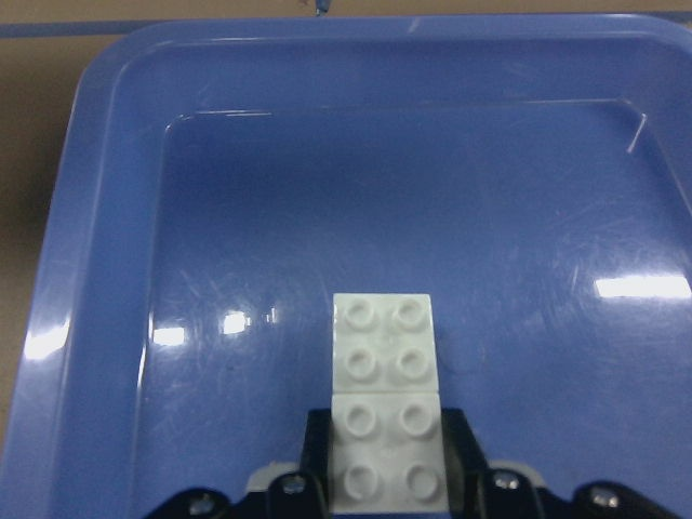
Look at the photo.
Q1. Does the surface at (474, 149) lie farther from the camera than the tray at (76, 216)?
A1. yes

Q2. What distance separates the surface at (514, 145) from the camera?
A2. 0.221 m

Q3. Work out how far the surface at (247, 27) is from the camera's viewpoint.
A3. 0.204 m

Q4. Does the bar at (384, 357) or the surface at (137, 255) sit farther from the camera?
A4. the surface at (137, 255)

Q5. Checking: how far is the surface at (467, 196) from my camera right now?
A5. 0.208 m

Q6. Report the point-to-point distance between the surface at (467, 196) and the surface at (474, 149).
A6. 0.025 m

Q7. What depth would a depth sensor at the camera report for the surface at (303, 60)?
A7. 0.210 m

